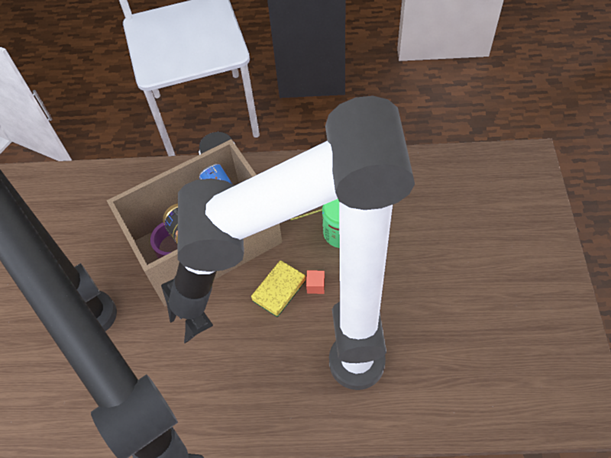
est. distance the cube at 315,282 to the spot at 43,338 (centimetres):
60
the spot at 158,426 camera range (centimetres):
79
the cube at 315,282 observed depth (centimetres):
139
the sponge at 279,288 camera depth (centimetres):
139
